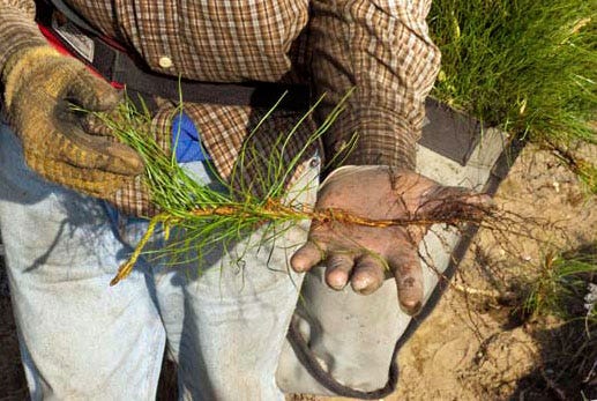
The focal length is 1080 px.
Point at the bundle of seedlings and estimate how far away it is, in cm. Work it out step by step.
Position in the image: (238, 198)
Opposite edges: (148, 187), (505, 222)
Size in the image = √((505 - 148)² + (222 - 187)²) = 359 px
Real size ≈ 33.5 cm
Depth = focal length × real size / size in the image = 1080 × 33.5 / 359 = 100.8 cm
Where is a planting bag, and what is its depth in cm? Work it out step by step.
Position in the image: (378, 320)
Opposite edges: (313, 392), (489, 128)
Size in the image = √((489 - 313)² + (392 - 128)²) = 317 px
Real size ≈ 37.8 cm
Depth = focal length × real size / size in the image = 1080 × 37.8 / 317 = 128.8 cm
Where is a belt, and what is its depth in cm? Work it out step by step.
Position in the image: (161, 82)
Opposite edges: (43, 34), (304, 110)
Size in the image = √((304 - 43)² + (110 - 34)²) = 272 px
Real size ≈ 26.5 cm
Depth = focal length × real size / size in the image = 1080 × 26.5 / 272 = 105.2 cm
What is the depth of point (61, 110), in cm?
92.6
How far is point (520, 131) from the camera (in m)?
1.406
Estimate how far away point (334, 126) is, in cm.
101.0
